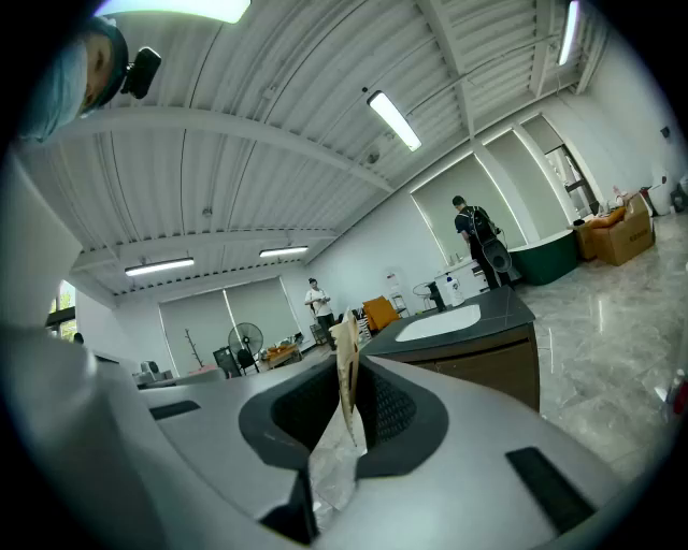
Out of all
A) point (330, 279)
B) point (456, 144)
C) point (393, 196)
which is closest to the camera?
point (456, 144)

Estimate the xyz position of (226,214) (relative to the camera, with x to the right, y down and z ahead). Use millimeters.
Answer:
(-1886, -969, 2107)

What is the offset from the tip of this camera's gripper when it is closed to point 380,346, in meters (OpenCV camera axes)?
(0.196, 0.346, 0.756)

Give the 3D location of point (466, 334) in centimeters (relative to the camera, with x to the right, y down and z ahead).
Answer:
(45.7, 22.5, 51.9)

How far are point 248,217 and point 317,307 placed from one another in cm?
239.5

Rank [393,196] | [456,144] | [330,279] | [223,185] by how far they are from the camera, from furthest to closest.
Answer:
[330,279] → [393,196] → [456,144] → [223,185]

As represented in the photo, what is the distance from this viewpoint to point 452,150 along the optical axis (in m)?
2.440

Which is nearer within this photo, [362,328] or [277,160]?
[277,160]

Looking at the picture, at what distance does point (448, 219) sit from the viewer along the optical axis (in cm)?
282.8

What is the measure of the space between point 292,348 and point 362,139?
4.722m

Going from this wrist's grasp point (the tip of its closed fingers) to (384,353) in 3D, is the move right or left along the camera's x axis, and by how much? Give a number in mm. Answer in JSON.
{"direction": "right", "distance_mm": 190}

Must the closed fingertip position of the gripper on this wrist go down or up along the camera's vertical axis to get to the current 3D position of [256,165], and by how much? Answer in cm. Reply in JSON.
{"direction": "up", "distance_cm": 141.3}

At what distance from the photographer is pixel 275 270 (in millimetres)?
4875

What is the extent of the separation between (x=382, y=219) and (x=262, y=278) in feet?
12.379

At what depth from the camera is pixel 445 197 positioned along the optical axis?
109.49 inches

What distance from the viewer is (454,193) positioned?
2.661 m

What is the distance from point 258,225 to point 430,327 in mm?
3162

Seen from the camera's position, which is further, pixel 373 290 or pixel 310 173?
pixel 373 290

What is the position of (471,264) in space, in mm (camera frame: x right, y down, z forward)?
(2037, -183, 2262)

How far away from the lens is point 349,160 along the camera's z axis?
2.143 metres

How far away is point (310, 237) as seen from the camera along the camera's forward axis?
3.749 metres

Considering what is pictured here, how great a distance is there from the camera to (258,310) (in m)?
4.341

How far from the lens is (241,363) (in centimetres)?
333.0

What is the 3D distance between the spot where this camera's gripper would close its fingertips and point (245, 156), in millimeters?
2259

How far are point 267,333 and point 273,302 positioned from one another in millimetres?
957

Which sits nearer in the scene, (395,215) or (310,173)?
(310,173)

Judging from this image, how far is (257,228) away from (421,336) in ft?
10.615
